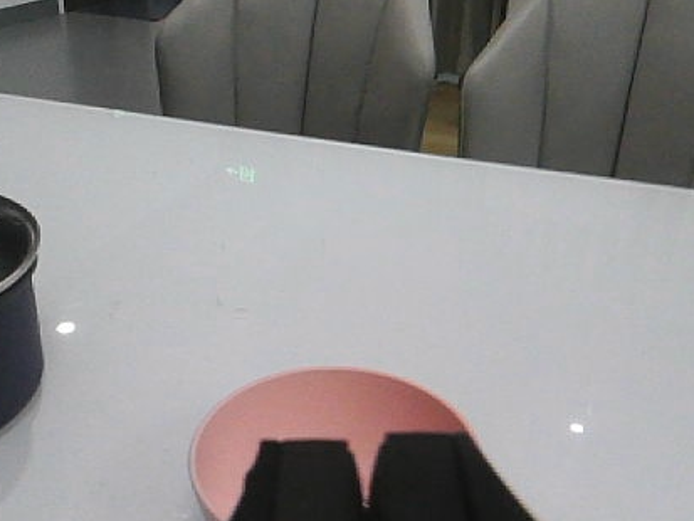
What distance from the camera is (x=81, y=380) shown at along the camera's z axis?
20.28 inches

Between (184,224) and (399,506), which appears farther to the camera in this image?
(184,224)

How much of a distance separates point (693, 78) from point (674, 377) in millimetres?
792

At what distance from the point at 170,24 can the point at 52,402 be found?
39.46 inches

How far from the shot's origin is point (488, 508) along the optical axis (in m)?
0.092

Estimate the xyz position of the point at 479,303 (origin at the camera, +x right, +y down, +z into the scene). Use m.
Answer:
(0.101, 0.033, 0.628)

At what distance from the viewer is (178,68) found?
4.547ft

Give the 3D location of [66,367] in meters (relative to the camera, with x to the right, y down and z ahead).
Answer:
(-0.179, 0.068, 0.527)

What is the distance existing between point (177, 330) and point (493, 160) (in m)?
0.797

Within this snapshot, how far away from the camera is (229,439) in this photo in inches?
16.16

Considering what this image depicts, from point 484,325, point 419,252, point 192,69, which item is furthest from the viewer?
point 192,69

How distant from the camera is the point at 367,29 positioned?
1358 mm

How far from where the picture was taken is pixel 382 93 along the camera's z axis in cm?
133.4

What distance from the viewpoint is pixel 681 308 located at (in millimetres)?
632

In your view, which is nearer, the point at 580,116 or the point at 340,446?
the point at 340,446

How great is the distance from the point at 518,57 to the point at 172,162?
23.73 inches

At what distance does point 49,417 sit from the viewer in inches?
18.95

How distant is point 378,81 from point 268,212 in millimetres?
636

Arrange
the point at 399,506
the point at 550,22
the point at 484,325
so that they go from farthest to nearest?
the point at 550,22 → the point at 484,325 → the point at 399,506

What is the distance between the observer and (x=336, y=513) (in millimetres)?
91

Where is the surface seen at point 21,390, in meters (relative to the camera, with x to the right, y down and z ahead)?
(-0.189, 0.076, 0.481)

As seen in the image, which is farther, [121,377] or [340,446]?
[121,377]

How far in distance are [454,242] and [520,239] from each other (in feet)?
0.200
